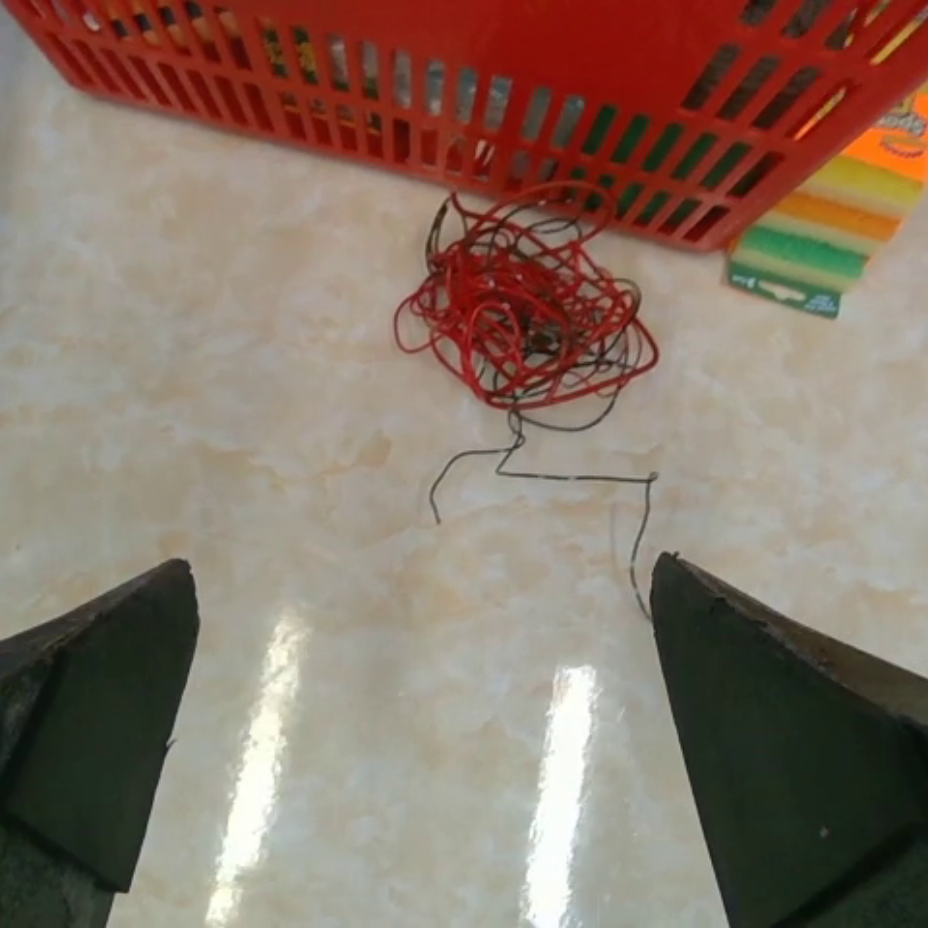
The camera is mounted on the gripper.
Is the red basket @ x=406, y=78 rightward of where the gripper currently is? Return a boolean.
false
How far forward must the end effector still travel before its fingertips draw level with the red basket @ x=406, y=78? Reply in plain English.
To be level with the red basket @ x=406, y=78, the gripper must still advance 0.279 metres.
